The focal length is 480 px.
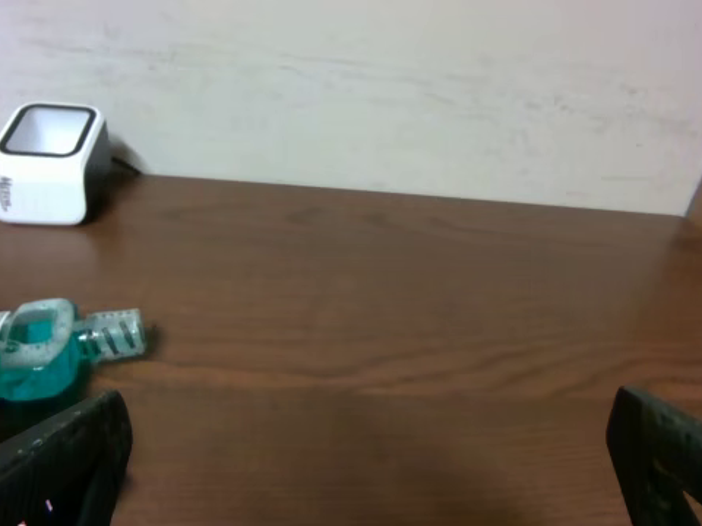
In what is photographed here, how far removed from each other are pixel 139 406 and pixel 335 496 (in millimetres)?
131

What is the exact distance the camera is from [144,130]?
1.808 feet

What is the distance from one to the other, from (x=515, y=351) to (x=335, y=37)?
371 mm

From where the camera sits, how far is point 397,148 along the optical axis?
0.574 m

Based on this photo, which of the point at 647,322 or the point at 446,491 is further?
the point at 647,322

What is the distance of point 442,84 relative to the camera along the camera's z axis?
0.536 meters

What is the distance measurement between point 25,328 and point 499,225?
460 mm

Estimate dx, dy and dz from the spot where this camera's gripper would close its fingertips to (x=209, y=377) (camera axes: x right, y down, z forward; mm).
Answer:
(-95, 41, 219)

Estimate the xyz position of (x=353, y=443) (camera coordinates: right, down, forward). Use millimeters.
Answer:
(2, 106, 280)

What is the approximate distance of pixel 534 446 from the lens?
289 mm

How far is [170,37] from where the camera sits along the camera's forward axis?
0.501 meters

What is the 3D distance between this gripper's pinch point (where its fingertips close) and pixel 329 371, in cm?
23.6

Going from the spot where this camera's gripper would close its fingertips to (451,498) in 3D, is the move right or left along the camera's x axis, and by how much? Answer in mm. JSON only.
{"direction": "right", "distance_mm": 52}

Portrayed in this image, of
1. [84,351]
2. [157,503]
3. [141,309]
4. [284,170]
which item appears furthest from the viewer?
[284,170]

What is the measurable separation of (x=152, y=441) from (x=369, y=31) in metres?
0.442

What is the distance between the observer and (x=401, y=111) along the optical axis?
1.806 feet

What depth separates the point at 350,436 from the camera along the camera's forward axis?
283mm

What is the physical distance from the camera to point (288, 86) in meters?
0.532

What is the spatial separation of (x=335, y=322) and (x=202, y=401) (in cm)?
11.8

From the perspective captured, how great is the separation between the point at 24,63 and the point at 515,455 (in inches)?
23.62

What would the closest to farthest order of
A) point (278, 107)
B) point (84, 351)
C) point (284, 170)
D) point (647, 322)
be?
point (84, 351)
point (647, 322)
point (278, 107)
point (284, 170)

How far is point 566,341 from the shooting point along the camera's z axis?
38.0cm

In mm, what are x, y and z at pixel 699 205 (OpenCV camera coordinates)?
(461, -76, 609)

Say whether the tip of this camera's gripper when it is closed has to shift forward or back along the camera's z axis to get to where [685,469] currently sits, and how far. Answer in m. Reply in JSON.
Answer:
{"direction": "back", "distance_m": 0.022}

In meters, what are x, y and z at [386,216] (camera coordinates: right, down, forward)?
(0.041, -0.052, 0.539)

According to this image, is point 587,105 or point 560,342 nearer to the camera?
point 560,342
